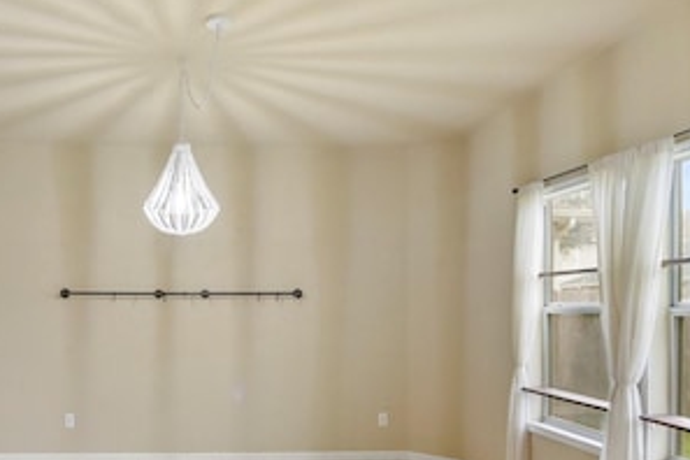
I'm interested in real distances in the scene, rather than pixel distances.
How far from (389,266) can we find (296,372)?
124 centimetres

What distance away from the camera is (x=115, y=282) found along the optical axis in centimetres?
522

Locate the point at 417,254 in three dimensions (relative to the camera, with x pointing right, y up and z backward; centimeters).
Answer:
(57, -23, -584)

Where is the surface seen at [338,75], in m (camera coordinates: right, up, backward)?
(-0.08, 0.92, -4.07)

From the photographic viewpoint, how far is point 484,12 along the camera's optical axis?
133 inches

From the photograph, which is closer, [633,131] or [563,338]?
[633,131]

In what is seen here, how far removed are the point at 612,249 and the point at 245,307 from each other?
2912 mm

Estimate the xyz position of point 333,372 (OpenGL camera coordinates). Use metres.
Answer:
(-0.13, -1.26, -5.63)

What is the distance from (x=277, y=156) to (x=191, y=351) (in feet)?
6.11

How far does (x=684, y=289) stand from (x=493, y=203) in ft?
6.07

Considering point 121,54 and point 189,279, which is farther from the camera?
point 189,279

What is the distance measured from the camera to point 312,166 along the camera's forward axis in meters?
5.77

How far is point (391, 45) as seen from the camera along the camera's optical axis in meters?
3.66

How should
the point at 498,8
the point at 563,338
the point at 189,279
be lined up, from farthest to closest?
the point at 189,279 → the point at 563,338 → the point at 498,8

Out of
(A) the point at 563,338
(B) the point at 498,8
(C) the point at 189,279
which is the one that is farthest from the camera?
(C) the point at 189,279

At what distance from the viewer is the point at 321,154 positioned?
5796 millimetres

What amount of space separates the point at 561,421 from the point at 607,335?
3.37 feet

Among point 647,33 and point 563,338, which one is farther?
point 563,338

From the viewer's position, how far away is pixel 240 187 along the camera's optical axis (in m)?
5.59

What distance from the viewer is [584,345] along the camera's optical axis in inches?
169

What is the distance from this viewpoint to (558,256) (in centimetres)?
461

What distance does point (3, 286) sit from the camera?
16.3 feet

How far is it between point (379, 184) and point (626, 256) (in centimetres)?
259
